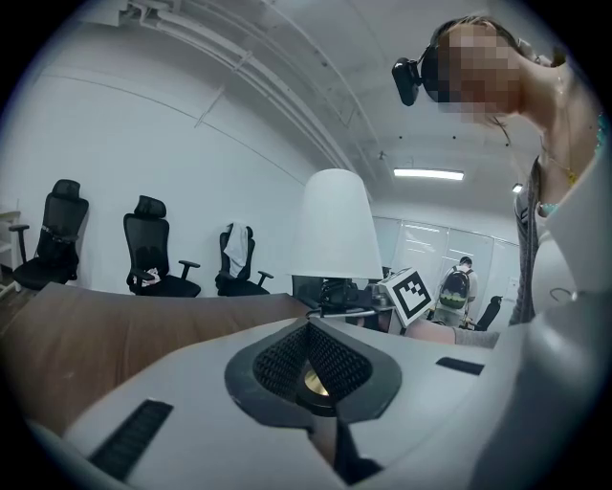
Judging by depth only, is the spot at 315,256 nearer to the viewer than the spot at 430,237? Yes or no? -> Yes
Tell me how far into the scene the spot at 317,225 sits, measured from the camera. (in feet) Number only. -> 0.6
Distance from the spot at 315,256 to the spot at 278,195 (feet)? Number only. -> 6.9
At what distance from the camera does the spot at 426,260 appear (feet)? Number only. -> 8.7
